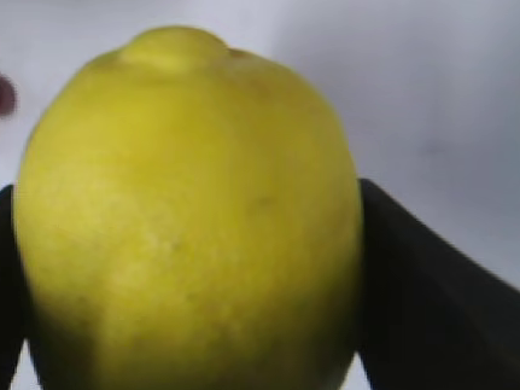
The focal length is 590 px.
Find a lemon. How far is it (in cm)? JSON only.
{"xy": [187, 198], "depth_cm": 7.9}
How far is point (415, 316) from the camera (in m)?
0.08
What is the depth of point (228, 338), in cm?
7.9
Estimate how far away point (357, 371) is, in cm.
20.5
